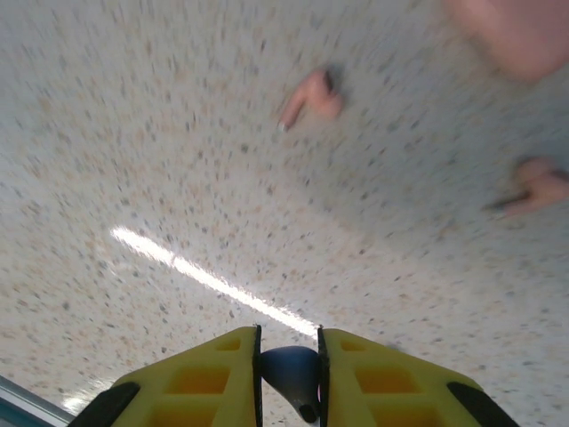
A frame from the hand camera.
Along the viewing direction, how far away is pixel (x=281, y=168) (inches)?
6.7 in.
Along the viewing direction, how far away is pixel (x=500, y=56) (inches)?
5.5 in.
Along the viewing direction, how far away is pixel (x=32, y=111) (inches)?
7.2 in.
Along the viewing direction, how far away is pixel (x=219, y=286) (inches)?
7.2 in.
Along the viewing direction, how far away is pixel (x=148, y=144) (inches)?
7.0 in.
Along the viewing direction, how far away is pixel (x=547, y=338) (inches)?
6.6 in.
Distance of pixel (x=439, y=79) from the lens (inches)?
6.1 in.
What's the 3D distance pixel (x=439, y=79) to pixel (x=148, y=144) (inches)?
5.6 in.
